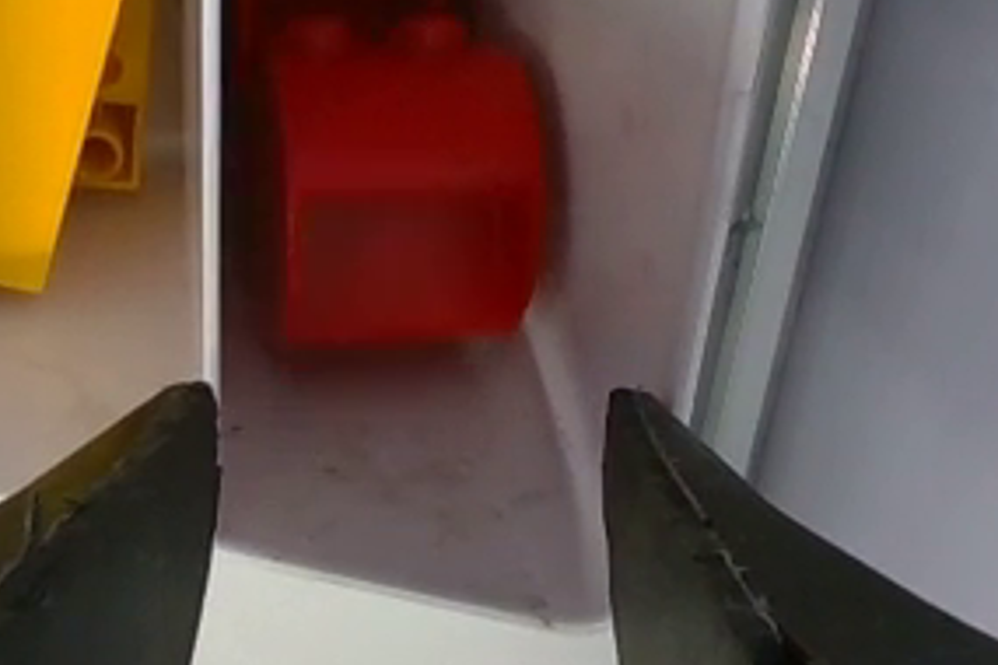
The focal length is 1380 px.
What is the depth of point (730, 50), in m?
0.13
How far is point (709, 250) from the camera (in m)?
0.14
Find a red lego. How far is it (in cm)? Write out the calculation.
Pixel: (400, 155)
Endpoints: (397, 30), (407, 345)
Size in pixels = sqrt((407 - 397)^2 + (345 - 30)^2) = 315 px
Physical size ≈ 4.4 cm
Distance = focal length * physical size / size in pixels = 1380 * 4.4 / 315 = 19.3 cm
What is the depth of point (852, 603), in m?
0.09
